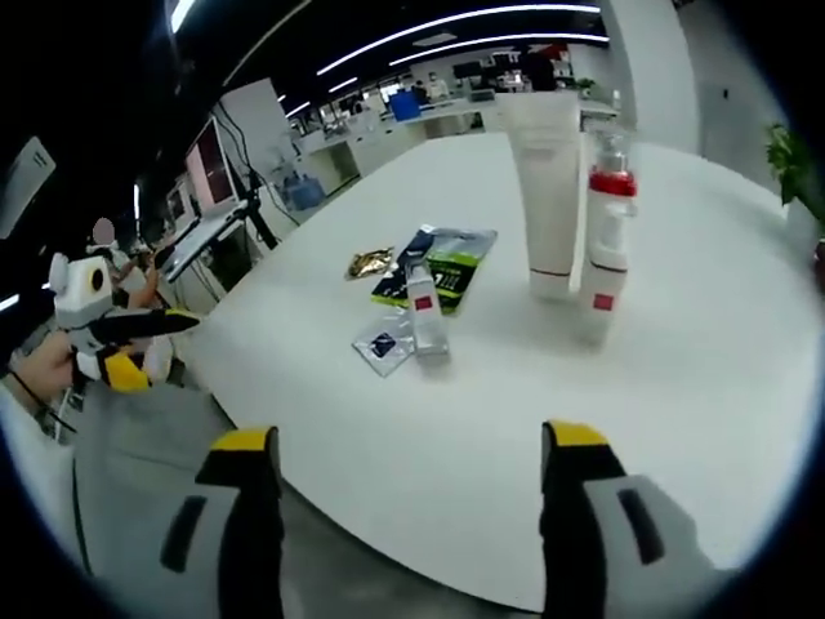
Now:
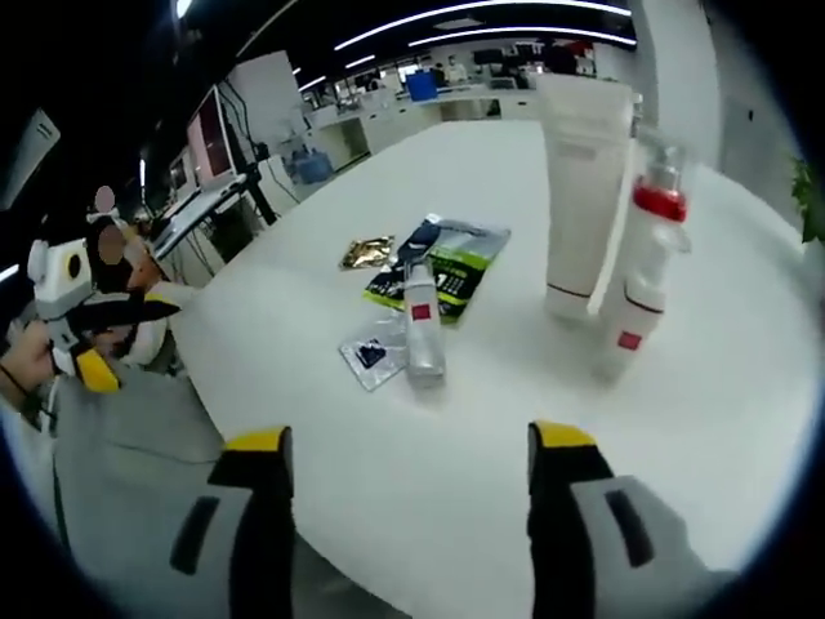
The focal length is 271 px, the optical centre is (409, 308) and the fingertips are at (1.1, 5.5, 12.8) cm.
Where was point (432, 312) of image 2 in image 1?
[433, 302]
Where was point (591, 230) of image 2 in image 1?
[560, 219]
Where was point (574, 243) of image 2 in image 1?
[547, 231]
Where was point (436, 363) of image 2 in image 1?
[440, 342]
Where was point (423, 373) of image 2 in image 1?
[430, 351]
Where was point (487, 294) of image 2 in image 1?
[480, 287]
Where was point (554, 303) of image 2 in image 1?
[540, 288]
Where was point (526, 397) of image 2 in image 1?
[523, 367]
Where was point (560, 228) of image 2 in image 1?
[533, 221]
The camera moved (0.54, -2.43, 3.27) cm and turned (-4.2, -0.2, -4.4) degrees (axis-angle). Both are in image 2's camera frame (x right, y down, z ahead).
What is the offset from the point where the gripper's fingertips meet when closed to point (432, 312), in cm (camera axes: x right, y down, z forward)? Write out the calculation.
Same point in image 1: (433, 302)
Lens distortion: small
With the camera's turn undone = (433, 302) rotated by (4.2, 0.2, 4.4) degrees = (435, 284)
Shift in y = 284 - 312 = -28 px
Pixels from centre = 284 - 308 = -24 px
Depth = (focal length * move down - pixels from centre * move ahead) / shift = (271 * (-2.43) - (-24) * 3.27) / (-28) = (-658.53 - (-78.48)) / (-28) = -580.05 / (-28) = 20.7 cm
Right of the camera = (x - centre x) * depth / focal length = (432 - 409) * 20.7 / 271 = 1.8 cm
Down from the camera = (y - centre y) * depth / focal length = (312 - 308) * 20.7 / 271 = 0.3 cm
From the fingertips = (right, down, depth) - fingertips = (1.8, 0.3, 20.7) - (1.1, 5.5, 12.8) = (0.7, -5.2, 7.9) cm
Is that point where the fingertips would close? no
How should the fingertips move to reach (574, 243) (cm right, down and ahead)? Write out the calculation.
Same point in image 1: (547, 231)
Lens distortion: large, but it mostly cancels out here
With the camera's turn undone = (547, 231) rotated by (4.2, 0.2, 4.4) degrees = (558, 220)
Shift in y = 220 - 243 = -23 px
Pixels from centre = 220 - 308 = -88 px
Depth = (focal length * move down - pixels from centre * move ahead) / shift = (271 * (-2.43) - (-88) * 3.27) / (-23) = (-658.53 - (-287.76)) / (-23) = -370.77 / (-23) = 16.1 cm
Right of the camera: about 11.6 cm
Down from the camera: about -4.6 cm
From the fingertips = (right, down, depth) - fingertips = (11.6, -4.6, 16.1) - (1.1, 5.5, 12.8) = (10.5, -10.1, 3.3) cm
Is that point where the fingertips would close? no
